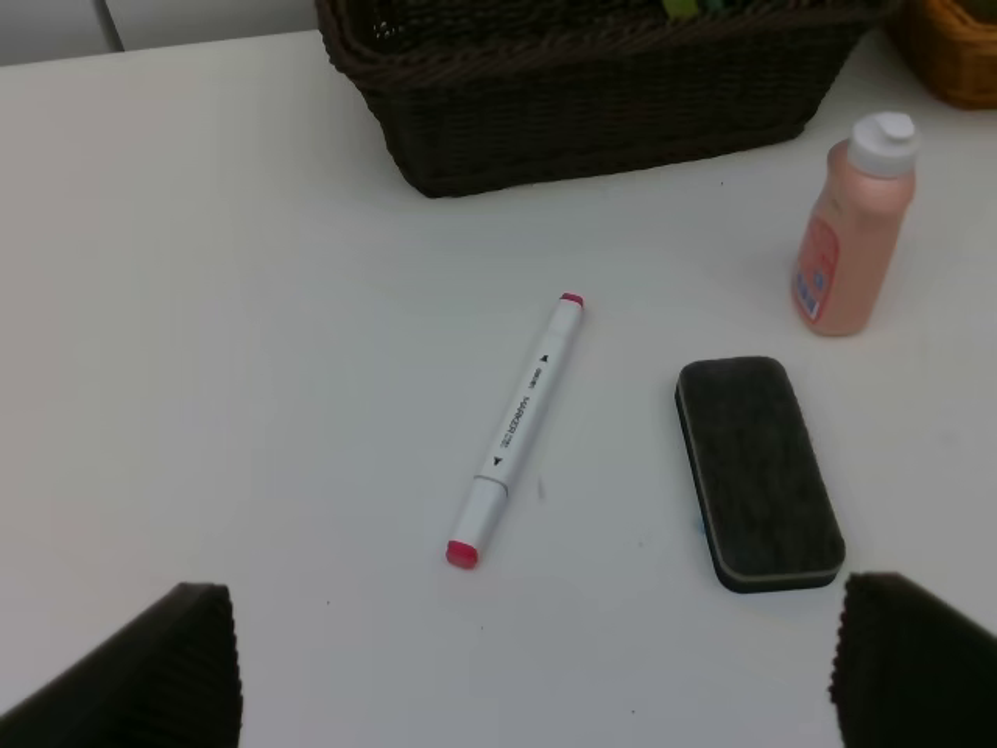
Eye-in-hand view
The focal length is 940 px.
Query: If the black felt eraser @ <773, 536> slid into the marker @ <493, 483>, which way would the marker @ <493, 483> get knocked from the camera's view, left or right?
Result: left
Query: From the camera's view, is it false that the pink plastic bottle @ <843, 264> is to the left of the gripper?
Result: yes
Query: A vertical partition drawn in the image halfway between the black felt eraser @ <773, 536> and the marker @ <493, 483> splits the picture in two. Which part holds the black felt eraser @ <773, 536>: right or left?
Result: right
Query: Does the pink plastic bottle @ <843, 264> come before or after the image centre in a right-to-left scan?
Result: before
